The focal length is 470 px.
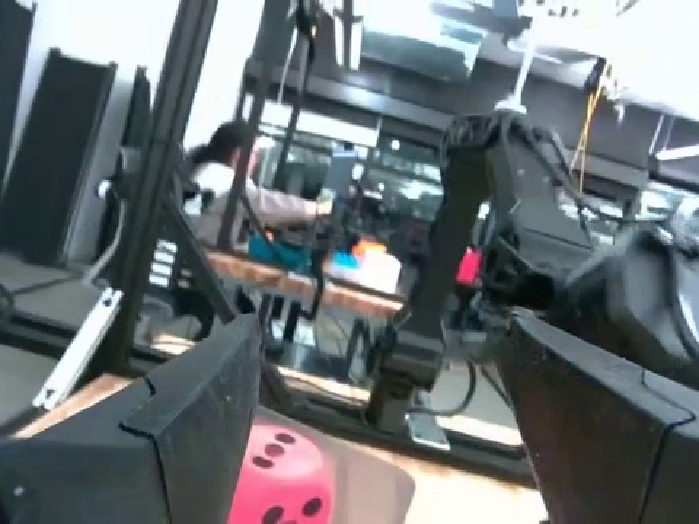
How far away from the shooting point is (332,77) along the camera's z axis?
4.136m

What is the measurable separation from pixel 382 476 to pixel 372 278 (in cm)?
146.0

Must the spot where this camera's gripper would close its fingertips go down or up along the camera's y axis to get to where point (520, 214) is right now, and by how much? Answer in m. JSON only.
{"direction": "up", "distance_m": 0.052}

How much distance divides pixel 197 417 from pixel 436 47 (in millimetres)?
4071

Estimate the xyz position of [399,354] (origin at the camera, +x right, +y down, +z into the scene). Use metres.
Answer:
(0.061, 0.111, 0.575)

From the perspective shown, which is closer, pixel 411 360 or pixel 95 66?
pixel 411 360

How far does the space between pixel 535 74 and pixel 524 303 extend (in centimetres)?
444.9

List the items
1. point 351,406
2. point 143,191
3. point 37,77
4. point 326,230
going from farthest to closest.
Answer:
point 37,77 > point 326,230 > point 351,406 > point 143,191

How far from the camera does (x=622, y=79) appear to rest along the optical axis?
3817 millimetres

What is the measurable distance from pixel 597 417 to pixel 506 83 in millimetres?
4608

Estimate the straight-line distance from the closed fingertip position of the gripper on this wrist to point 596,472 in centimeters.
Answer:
4.9

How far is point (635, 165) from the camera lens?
4287 mm

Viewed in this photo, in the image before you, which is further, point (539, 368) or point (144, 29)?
point (144, 29)

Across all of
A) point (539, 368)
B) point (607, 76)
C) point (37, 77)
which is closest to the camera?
point (539, 368)

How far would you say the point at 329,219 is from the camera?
171.7cm

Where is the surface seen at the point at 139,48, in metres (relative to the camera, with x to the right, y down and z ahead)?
(-1.562, -1.585, 3.459)

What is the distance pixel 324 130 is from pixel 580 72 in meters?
2.196

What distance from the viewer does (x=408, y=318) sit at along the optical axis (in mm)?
577

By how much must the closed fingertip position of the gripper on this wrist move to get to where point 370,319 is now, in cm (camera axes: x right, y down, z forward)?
(6.3, 17.8, 151.3)

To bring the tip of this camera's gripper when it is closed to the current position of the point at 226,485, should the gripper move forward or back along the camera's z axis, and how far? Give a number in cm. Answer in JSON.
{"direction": "back", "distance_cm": 2.6}

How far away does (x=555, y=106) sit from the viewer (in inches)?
164.53

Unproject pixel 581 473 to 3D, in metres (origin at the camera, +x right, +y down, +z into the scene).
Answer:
(0.037, 0.034, 0.076)

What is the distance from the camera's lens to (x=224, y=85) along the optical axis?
3326 mm

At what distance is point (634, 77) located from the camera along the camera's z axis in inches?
148.94

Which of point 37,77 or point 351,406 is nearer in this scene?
point 351,406

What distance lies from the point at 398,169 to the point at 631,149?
215.2 cm

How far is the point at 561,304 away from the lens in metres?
0.264
